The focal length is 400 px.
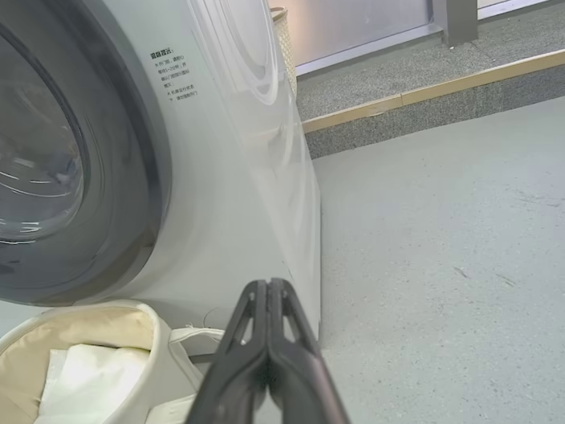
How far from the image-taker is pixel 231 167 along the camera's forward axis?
0.436m

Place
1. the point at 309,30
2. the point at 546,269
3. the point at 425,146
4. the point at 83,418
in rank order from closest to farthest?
the point at 83,418 → the point at 546,269 → the point at 425,146 → the point at 309,30

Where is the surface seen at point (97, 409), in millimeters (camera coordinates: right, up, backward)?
(-268, -285, -543)

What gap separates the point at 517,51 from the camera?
102.8 centimetres

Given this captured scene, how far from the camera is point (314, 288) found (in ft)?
2.105

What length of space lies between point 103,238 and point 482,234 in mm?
642

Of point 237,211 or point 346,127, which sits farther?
point 346,127

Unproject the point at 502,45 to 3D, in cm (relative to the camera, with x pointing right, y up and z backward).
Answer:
(58.4, 44.2, -108.0)

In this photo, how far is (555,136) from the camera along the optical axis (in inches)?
35.66

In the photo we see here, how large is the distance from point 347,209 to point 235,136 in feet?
1.791

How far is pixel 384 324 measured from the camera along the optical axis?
2.099 feet

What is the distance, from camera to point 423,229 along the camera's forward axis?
31.25 inches

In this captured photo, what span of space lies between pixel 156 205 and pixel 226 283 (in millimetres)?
171

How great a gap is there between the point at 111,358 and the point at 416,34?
118.5 centimetres

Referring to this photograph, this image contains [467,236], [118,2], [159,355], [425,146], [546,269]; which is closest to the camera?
[118,2]

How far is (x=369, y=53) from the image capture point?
1.230 m

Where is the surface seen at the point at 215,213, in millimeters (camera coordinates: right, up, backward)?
(-81, -2, -472)

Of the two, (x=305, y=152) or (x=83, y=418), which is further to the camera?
(x=305, y=152)

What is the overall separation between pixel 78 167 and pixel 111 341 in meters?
0.285

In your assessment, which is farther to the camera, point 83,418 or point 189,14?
point 83,418

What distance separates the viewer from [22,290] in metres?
0.522

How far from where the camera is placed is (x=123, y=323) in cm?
55.6

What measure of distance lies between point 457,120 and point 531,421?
80.6 centimetres
